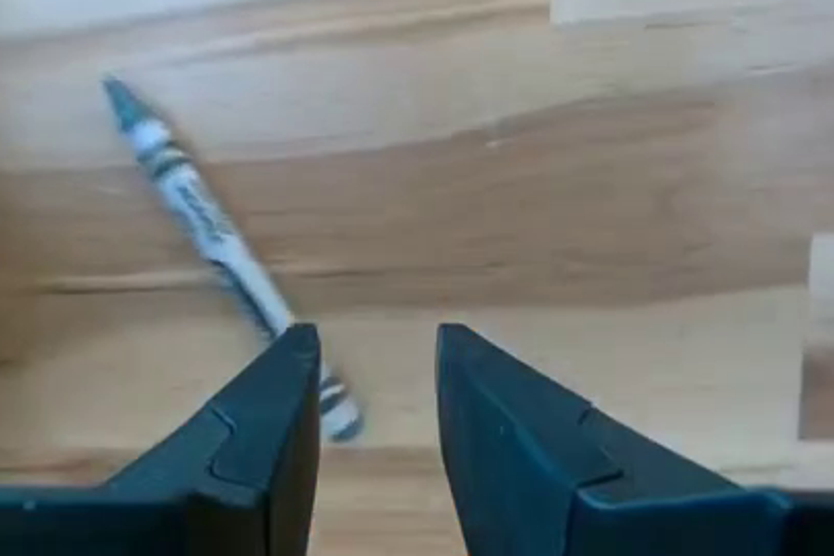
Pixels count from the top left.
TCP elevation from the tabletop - 38 mm.
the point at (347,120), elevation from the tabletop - 0 mm.
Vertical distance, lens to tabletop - 141 mm.
